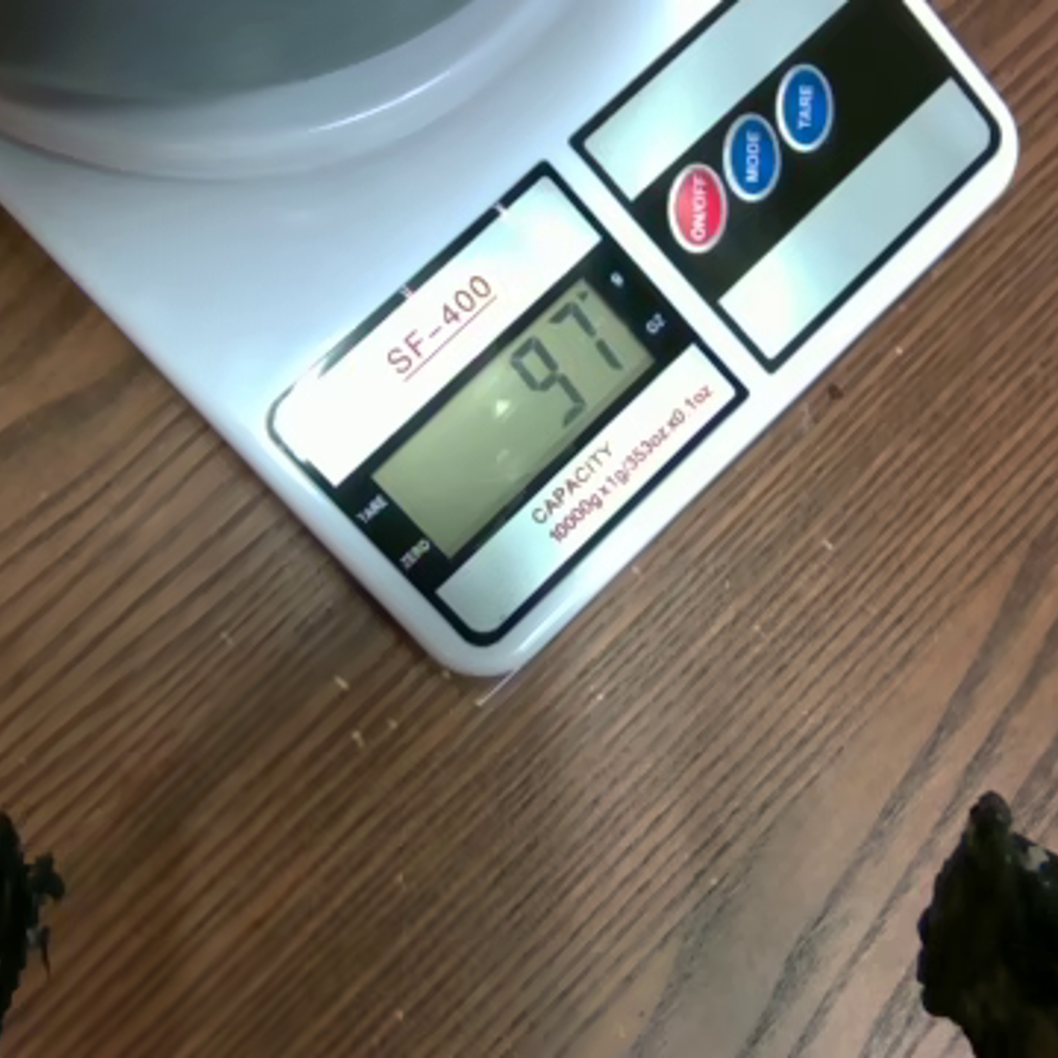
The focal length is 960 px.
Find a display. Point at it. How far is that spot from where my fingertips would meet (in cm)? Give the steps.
Where the fingertips would meet: at (492, 869), depth ≈ 9.5 cm
Display: at (565, 368), depth ≈ 16.8 cm
Forward = object depth - fingertip depth = 16.8 - 9.5 = 7.3 cm
Right of the fingertips ≈ 1.2 cm
Down from the fingertips ≈ -6.2 cm
Total distance = √(forward² + right² + down²) = √(7.3² + 1.2² + (-6.2)²) = 9.7 cm
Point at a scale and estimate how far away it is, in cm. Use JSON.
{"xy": [492, 263], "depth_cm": 16.6}
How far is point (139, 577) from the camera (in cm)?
17.7
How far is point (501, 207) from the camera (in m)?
0.166
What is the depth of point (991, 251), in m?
0.196
